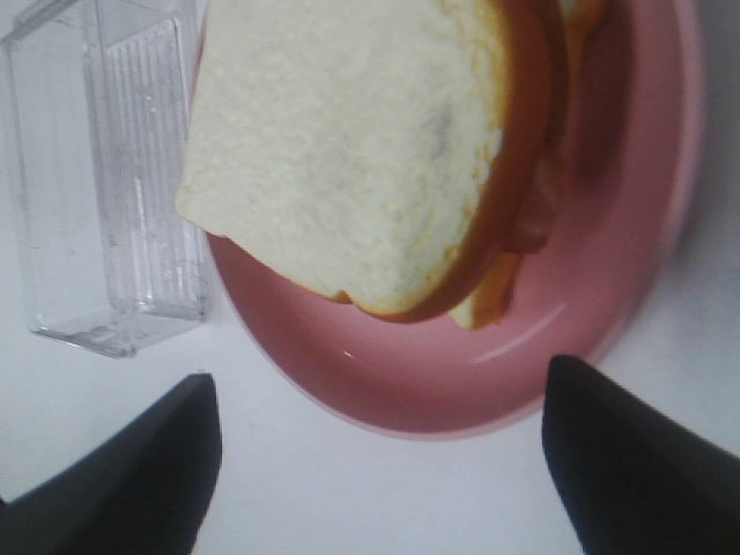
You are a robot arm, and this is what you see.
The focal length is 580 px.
range to the plate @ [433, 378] from gripper tips (m) ... 0.099
